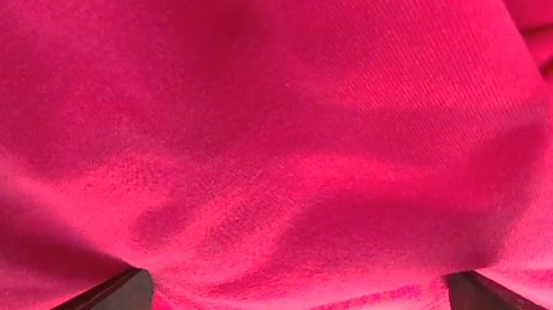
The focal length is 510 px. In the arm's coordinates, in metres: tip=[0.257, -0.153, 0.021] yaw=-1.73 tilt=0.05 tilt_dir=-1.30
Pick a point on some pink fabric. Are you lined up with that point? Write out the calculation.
Pink fabric: pixel (304, 110)
Spot straight below the gripper: (286, 285)
Error right in the image ≈ 0.004 m
Error up in the image ≈ 0.060 m
Image right, in the arm's axes = (cos(yaw), sin(yaw)) = (cos(-1.73), sin(-1.73)) = (-0.159, -0.987)
Image up, in the arm's axes = (-sin(yaw), cos(yaw)) = (0.987, -0.159)
Move = error right × image right + error up × image up = 0.004 × (-0.159, -0.987) + 0.060 × (0.987, -0.159) = (0.059, -0.013) m
Target = tip + move = (0.257, -0.153) + (0.059, -0.013) = (0.316, -0.166) m
Distance to move = √(0.059² + (-0.013)²) = 0.060 m
Lined up (within 0.02 m)? 0.060 ≥ 0.02, so no
